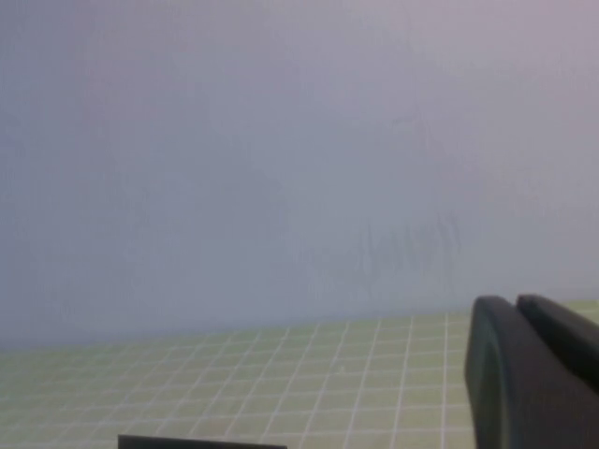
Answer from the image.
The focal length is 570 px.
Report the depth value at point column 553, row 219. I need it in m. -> 0.763 meters
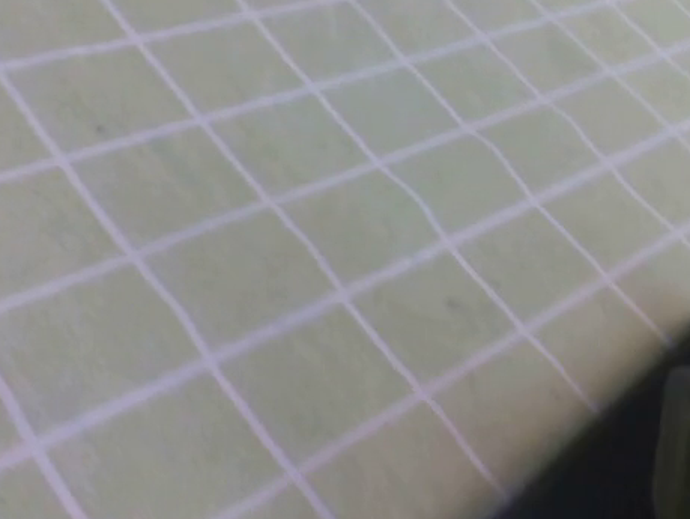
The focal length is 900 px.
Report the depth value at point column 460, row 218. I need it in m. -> 0.320 meters
